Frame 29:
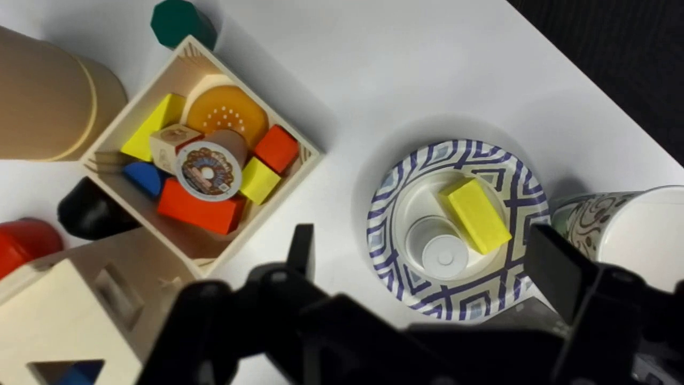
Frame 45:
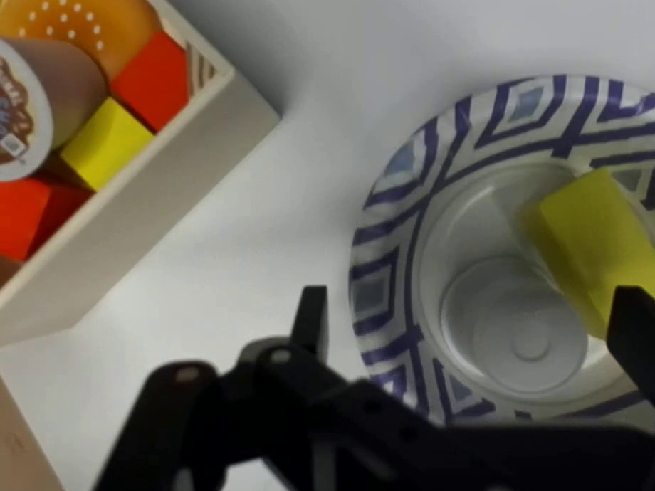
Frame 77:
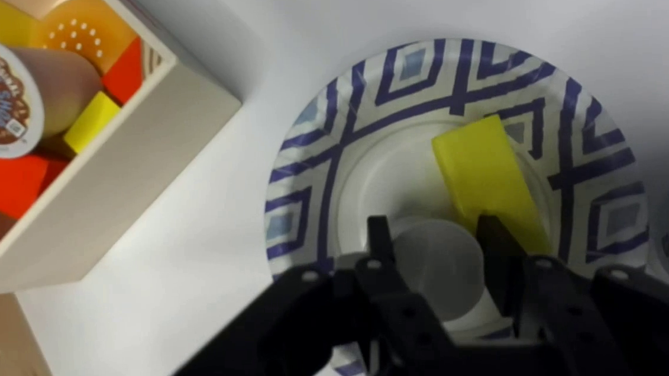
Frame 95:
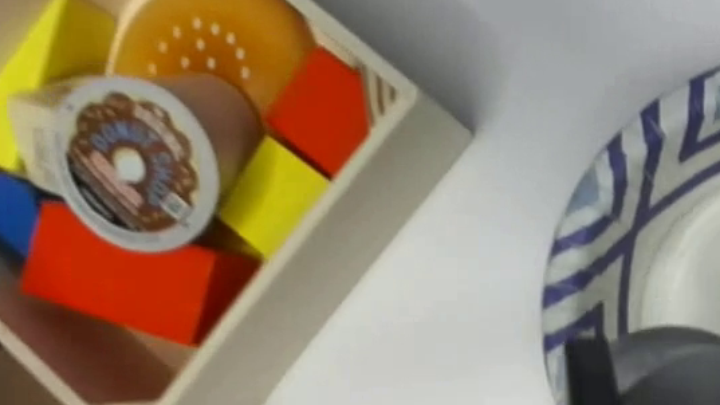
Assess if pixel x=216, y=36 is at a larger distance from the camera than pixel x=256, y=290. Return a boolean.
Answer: True
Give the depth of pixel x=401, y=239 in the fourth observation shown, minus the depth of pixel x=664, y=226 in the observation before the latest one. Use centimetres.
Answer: 13.8 cm
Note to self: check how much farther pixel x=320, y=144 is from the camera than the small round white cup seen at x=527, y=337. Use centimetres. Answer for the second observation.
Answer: ~5.3 cm
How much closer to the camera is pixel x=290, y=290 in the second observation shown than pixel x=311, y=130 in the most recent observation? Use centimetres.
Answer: 7.9 cm
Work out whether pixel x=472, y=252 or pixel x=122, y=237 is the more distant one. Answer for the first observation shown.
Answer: Pixel x=472, y=252
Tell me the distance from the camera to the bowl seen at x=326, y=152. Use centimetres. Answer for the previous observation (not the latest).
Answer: ~18.7 cm
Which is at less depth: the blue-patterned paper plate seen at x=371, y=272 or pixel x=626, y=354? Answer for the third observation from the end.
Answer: Pixel x=626, y=354
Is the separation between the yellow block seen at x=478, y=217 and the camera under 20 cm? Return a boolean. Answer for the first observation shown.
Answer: False
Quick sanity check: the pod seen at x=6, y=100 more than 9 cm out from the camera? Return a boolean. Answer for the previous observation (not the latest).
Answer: True
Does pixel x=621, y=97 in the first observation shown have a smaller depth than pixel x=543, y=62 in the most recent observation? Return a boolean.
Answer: False
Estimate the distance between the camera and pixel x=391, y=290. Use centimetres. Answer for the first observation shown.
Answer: ~32.5 cm
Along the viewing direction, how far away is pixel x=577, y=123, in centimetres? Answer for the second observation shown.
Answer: ~18.1 cm
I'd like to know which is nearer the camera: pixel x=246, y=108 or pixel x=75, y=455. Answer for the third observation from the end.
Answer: Pixel x=246, y=108
